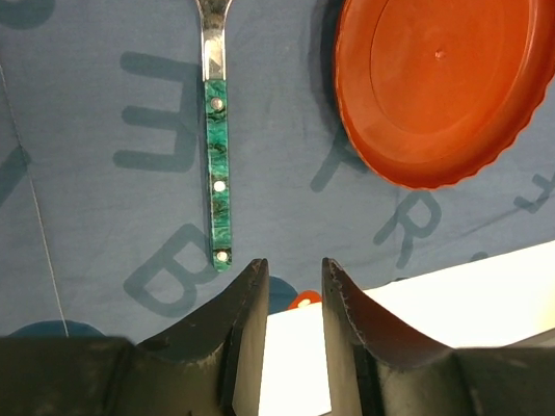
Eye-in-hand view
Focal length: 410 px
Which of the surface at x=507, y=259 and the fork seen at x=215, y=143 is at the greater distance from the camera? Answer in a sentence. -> In this photo, of the surface at x=507, y=259 and the fork seen at x=215, y=143, the more distant one is the surface at x=507, y=259.
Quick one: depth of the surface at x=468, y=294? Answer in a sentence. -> The surface at x=468, y=294 has a depth from the camera of 37.0 centimeters.
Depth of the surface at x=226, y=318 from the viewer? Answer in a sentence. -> Seen from the camera, the surface at x=226, y=318 lies at a depth of 9.0 centimeters.
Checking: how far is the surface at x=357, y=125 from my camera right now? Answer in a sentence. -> The distance between the lens and the surface at x=357, y=125 is 25.3 centimeters.
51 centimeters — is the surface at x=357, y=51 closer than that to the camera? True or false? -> true
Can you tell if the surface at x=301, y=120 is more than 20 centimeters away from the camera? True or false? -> true
